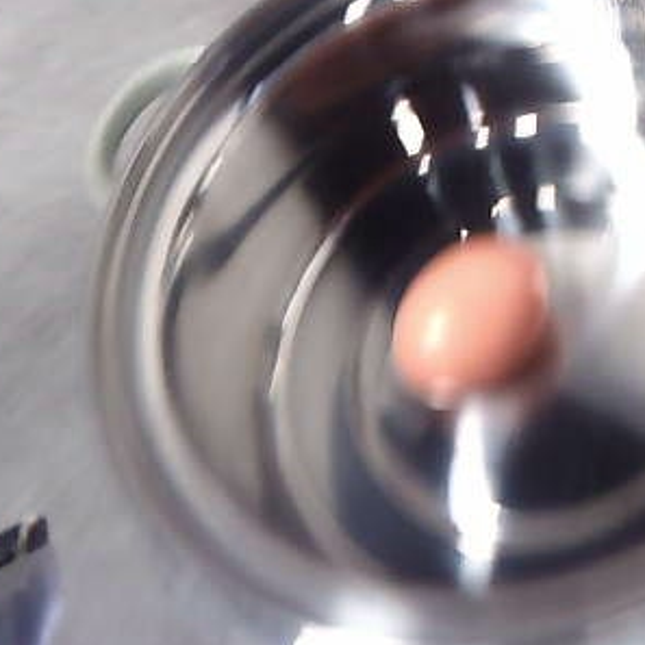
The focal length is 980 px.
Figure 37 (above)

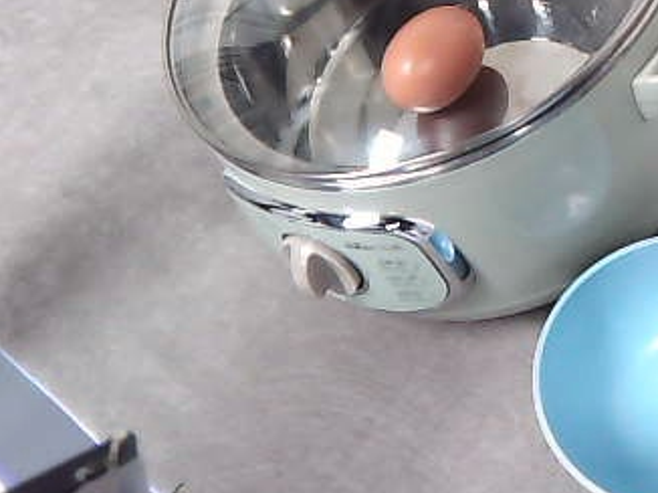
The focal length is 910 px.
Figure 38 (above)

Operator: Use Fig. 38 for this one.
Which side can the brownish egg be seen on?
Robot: right
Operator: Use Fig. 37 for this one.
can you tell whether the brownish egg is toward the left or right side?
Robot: right
